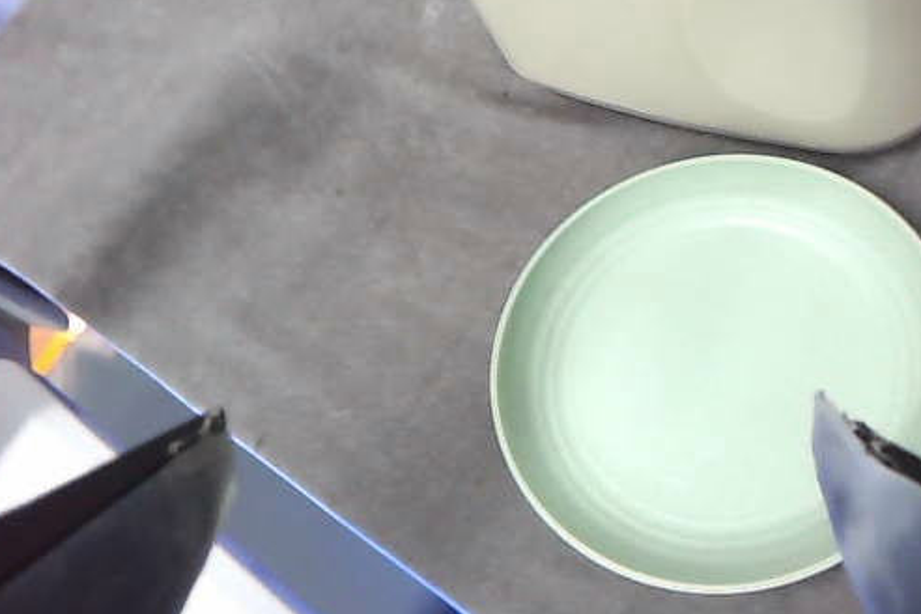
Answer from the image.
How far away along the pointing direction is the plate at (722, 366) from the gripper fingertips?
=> Approximately 8.8 in.
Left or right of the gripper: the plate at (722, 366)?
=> Confirmed: right.
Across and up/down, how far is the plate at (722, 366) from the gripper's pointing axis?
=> The gripper should go 3.4 in to the right and 4.2 in down.
